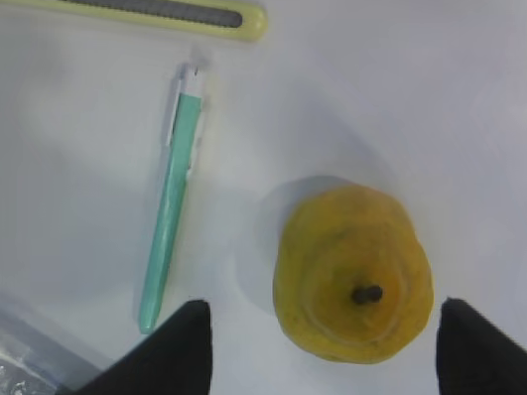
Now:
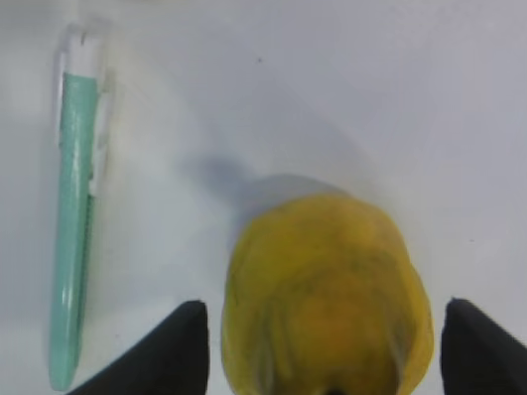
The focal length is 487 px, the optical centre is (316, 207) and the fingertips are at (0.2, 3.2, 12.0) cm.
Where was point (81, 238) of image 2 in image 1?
[176, 212]
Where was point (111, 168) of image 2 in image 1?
[202, 162]
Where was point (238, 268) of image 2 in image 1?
[290, 232]
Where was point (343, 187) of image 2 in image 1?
[368, 185]
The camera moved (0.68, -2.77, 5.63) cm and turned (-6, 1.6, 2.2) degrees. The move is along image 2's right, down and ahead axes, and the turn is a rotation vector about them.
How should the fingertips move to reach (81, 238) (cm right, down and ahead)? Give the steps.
Same point in image 1: (176, 212)
Lens distortion: small
With the camera's turn undone = (176, 212) rotated by (6, -1.6, -2.2) degrees = (160, 166)
Parallax in x = 160 - 81 = 79 px
Pixels from centre = 160 - 316 = -156 px
Depth = (focal length * move right - pixels from centre * move ahead) / parallax = (487 * 0.68 - (-156) * 5.63) / 79 = (331.16 - (-878.28)) / 79 = 1209.44 / 79 = 15.3 cm
Right of the camera = (x - centre x) * depth / focal length = (81 - 316) * 15.3 / 487 = -7.4 cm
Down from the camera = (y - centre y) * depth / focal length = (238 - 207) * 15.3 / 487 = 1.0 cm
From the fingertips = (right, down, depth) - fingertips = (-7.4, 1.0, 15.3) - (0.2, 3.2, 12.0) = (-7.6, -2.2, 3.3) cm
Is that point where the fingertips would close? no
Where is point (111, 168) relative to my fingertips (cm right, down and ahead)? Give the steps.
Same point in image 1: (202, 162)
Lens distortion: small
With the camera's turn undone = (202, 162) rotated by (6, -1.6, -2.2) degrees = (183, 114)
Parallax in x = 183 - 111 = 72 px
Pixels from centre = 183 - 316 = -133 px
Depth = (focal length * move right - pixels from centre * move ahead) / parallax = (487 * 0.68 - (-133) * 5.63) / 72 = (331.16 - (-748.79)) / 72 = 1079.95 / 72 = 15.0 cm
Right of the camera = (x - centre x) * depth / focal length = (111 - 316) * 15.0 / 487 = -6.3 cm
Down from the camera = (y - centre y) * depth / focal length = (168 - 207) * 15.0 / 487 = -1.2 cm
From the fingertips = (right, down, depth) - fingertips = (-6.3, -1.2, 15.0) - (0.2, 3.2, 12.0) = (-6.5, -4.4, 3.0) cm
Is that point where the fingertips would close? no
